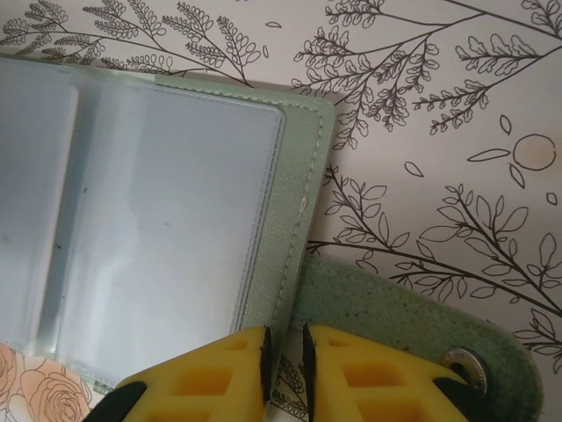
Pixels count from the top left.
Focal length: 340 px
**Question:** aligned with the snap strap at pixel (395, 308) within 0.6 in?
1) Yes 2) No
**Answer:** 2)

